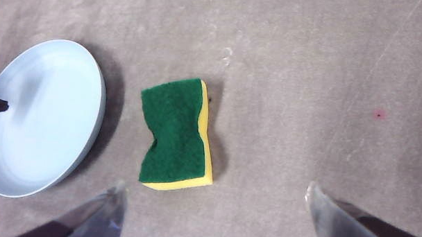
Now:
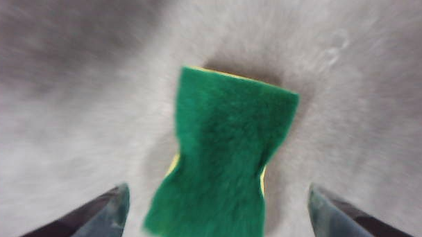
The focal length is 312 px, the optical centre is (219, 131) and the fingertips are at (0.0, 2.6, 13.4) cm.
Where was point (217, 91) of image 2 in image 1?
[159, 94]
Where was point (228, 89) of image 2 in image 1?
[164, 90]
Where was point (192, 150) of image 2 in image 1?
[157, 131]
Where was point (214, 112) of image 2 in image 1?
[161, 105]
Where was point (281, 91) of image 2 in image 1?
[190, 79]
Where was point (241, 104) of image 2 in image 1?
[172, 95]
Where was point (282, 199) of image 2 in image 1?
[224, 147]
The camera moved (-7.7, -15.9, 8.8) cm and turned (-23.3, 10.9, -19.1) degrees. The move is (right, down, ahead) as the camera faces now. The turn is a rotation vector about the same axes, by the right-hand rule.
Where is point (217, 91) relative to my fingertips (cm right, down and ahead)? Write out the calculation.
Same point in image 1: (159, 94)
Lens distortion: small
With the camera's turn undone = (159, 94) rotated by (23.3, -10.9, 19.1) degrees = (123, -89)
Parallax in y = -89 - 91 = -180 px
Pixels from centre = -89 - 131 = -220 px
Depth = (focal length * move down - pixels from centre * move ahead) / parallax = (312 * (-15.9) - (-220) * 8.8) / (-180) = (-4960.8 - (-1936)) / (-180) = -3024.8 / (-180) = 16.8 cm
Right of the camera = (x - centre x) * depth / focal length = (217 - 219) * 16.8 / 312 = -0.1 cm
Down from the camera = (y - centre y) * depth / focal length = (91 - 131) * 16.8 / 312 = -2.2 cm
From the fingertips = (right, down, depth) - fingertips = (-0.1, -2.2, 16.8) - (0.0, 2.6, 13.4) = (-0.1, -4.8, 3.4) cm
Would closing now pinch that exact spot? no
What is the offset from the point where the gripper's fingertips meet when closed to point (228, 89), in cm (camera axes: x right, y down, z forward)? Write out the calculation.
Same point in image 1: (164, 90)
Lens distortion: small
With the camera's turn undone = (164, 90) rotated by (23.3, -10.9, 19.1) degrees = (130, -92)
Parallax in y = -92 - 89 = -181 px
Pixels from centre = -92 - 131 = -223 px
Depth = (focal length * move down - pixels from centre * move ahead) / parallax = (312 * (-15.9) - (-223) * 8.8) / (-181) = (-4960.8 - (-1962.4)) / (-181) = -2998.4 / (-181) = 16.6 cm
Right of the camera = (x - centre x) * depth / focal length = (228 - 219) * 16.6 / 312 = 0.5 cm
Down from the camera = (y - centre y) * depth / focal length = (89 - 131) * 16.6 / 312 = -2.2 cm
From the fingertips = (right, down, depth) - fingertips = (0.5, -2.2, 16.6) - (0.0, 2.6, 13.4) = (0.5, -4.8, 3.2) cm
Would closing now pinch that exact spot? no
